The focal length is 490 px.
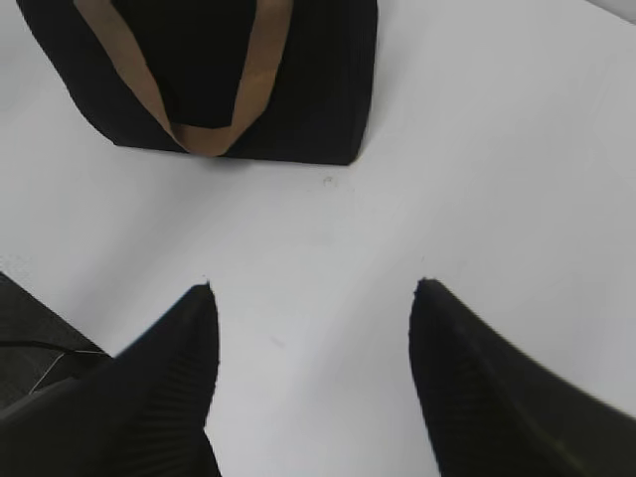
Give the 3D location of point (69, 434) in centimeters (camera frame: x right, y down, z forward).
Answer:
(-3.2, 2.7, 6.3)

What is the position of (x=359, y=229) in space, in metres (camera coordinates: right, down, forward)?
(0.036, 0.008, 0.448)

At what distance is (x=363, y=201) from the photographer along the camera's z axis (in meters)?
0.46

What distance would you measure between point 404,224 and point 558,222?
139 millimetres

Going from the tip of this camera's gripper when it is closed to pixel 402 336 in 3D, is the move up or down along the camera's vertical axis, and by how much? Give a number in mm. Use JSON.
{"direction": "down", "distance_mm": 75}

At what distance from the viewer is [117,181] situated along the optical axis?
0.47 m

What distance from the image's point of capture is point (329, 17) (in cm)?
32.9

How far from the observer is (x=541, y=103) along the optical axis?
0.48m

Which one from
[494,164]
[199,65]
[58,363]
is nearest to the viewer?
[199,65]

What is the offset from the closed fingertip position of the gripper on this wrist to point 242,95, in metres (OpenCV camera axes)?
(-0.058, -0.122, 0.256)

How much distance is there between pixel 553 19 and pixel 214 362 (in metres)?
0.53

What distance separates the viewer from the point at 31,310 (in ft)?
4.05

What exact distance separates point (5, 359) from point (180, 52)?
119.9cm

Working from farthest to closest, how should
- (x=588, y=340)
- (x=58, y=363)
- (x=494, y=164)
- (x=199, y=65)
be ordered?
(x=58, y=363)
(x=494, y=164)
(x=588, y=340)
(x=199, y=65)

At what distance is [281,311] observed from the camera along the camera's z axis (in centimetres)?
42.9

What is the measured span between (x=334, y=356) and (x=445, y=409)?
33.2cm

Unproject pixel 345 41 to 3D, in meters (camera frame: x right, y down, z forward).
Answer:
(0.018, -0.126, 0.344)

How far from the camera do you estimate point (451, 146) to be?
46.8 centimetres

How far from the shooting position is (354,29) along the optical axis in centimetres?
34.0

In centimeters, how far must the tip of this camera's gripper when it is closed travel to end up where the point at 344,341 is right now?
31.1

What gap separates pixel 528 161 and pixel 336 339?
0.802 feet

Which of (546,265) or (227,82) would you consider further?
(546,265)

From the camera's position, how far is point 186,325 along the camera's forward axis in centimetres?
9.5

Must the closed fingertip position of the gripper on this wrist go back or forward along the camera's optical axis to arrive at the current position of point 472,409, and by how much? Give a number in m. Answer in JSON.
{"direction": "back", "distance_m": 0.039}

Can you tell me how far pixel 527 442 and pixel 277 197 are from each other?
0.41 m

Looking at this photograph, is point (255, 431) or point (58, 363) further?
point (58, 363)

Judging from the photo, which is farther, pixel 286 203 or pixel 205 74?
pixel 286 203
